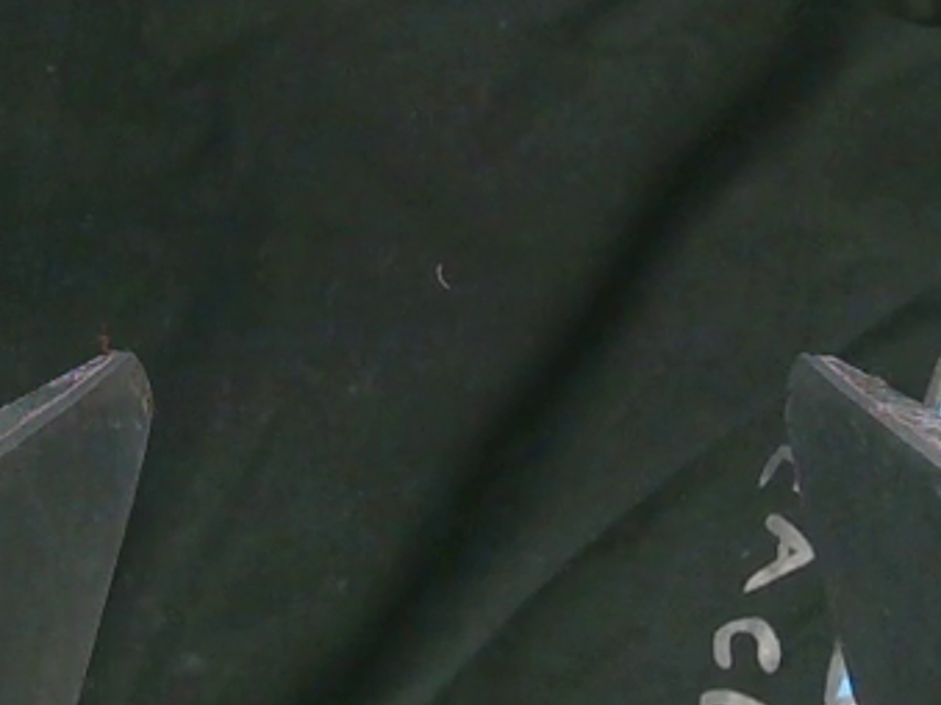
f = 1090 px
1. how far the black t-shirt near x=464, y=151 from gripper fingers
approximately 16.0 centimetres
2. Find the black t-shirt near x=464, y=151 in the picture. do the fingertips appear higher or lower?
lower
